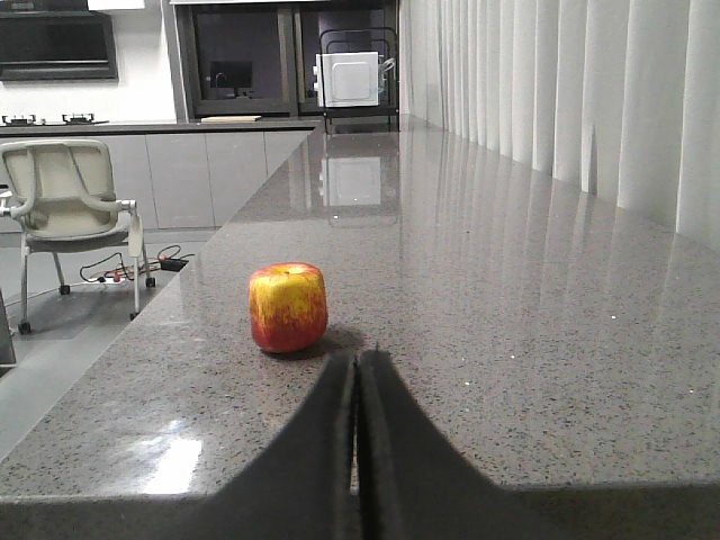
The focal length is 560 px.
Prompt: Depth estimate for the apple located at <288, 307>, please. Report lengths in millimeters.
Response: Roughly 431 millimeters.

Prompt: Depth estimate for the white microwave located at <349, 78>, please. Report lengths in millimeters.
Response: Roughly 2749 millimeters.

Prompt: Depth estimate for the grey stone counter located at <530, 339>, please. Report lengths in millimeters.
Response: Roughly 466 millimeters.

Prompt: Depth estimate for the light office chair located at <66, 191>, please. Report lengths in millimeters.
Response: Roughly 2511 millimeters.

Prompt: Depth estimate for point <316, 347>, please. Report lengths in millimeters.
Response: Roughly 463 millimeters.

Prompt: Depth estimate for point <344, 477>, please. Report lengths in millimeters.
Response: Roughly 73 millimeters.

